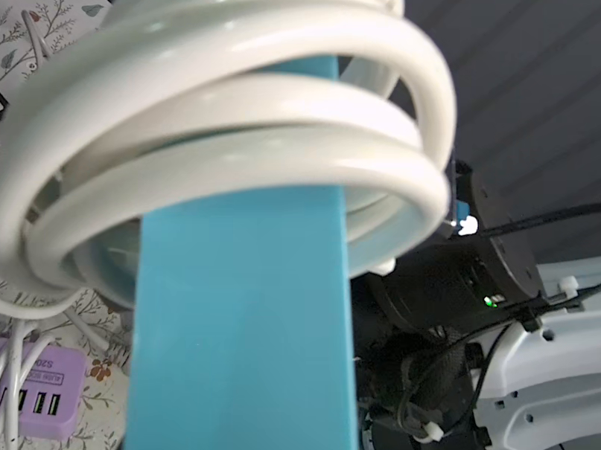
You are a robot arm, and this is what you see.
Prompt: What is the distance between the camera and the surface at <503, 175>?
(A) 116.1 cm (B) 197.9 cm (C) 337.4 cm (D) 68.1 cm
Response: (D) 68.1 cm

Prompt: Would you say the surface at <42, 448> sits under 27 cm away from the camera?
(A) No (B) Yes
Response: (A) No

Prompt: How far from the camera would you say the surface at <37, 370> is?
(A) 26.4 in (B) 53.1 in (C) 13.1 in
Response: (C) 13.1 in

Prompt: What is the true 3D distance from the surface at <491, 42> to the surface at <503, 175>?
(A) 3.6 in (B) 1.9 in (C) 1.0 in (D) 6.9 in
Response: (D) 6.9 in

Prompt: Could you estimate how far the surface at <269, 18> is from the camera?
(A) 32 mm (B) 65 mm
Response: (B) 65 mm

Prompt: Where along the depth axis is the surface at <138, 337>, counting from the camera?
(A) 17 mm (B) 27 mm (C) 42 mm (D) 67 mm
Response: (D) 67 mm

